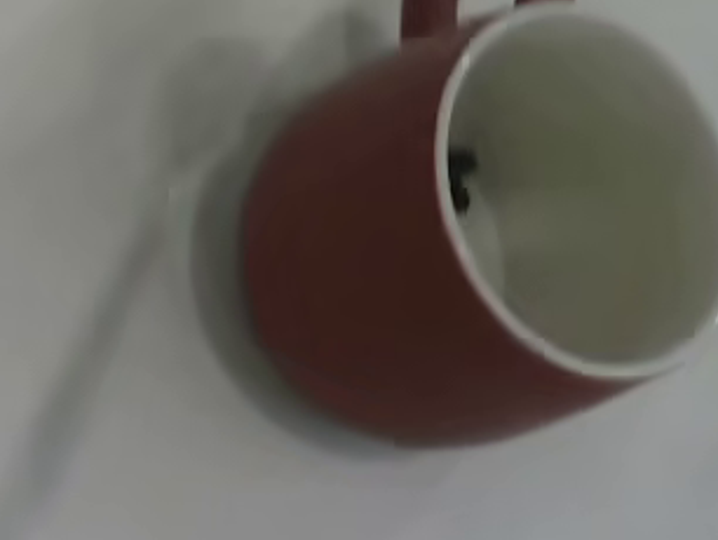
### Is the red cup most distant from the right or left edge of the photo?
Left

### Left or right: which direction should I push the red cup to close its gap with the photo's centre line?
Left

